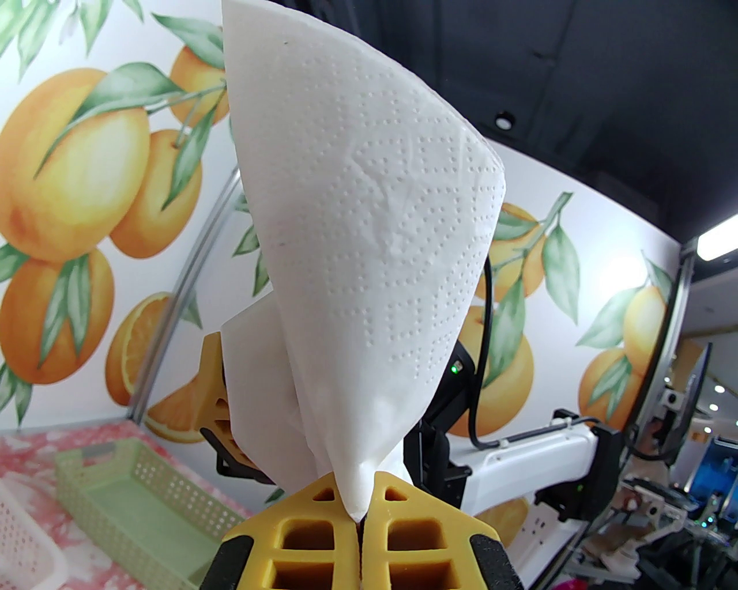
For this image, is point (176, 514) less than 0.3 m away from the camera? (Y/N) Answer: N.
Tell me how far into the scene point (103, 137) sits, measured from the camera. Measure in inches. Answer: 17.9
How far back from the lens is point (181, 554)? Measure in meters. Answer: 0.432
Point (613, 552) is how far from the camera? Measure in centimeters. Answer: 88.0
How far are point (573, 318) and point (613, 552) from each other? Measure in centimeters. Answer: 99.4
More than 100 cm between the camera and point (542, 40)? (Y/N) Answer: Y.
